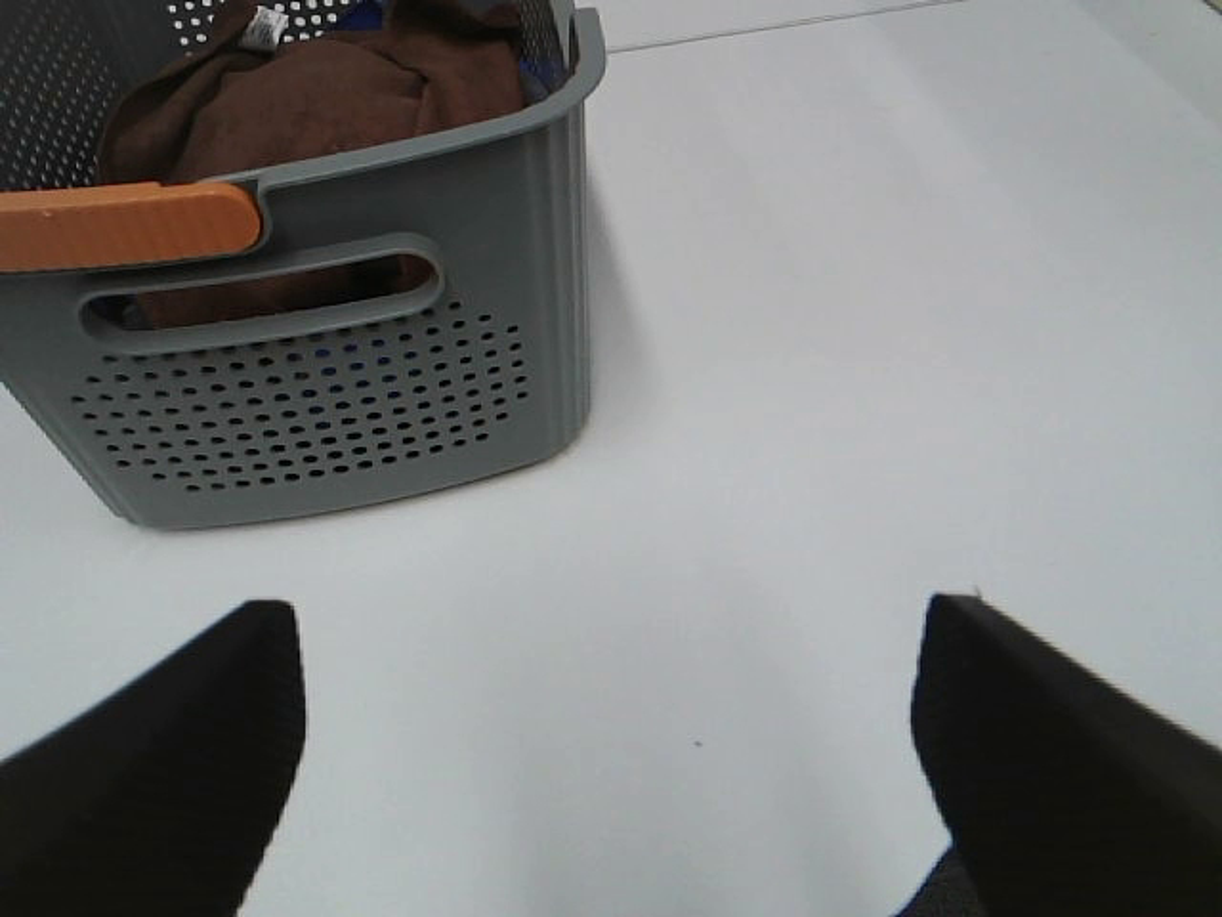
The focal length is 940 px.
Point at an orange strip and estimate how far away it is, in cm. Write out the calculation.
Pixel: (125, 224)
Opposite edges: (130, 185), (136, 267)
Size in pixels = sqrt((136 - 130)^2 + (267 - 185)^2) = 82 px
Actual size ≈ 2.5 cm
Depth = focal length * actual size / size in pixels = 940 * 2.5 / 82 = 28.7 cm
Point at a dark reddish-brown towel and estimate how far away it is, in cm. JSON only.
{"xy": [316, 98], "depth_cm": 42.0}
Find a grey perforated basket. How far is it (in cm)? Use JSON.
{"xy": [327, 383], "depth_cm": 36.3}
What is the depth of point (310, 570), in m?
0.420
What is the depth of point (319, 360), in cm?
35.3
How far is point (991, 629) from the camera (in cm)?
10.6
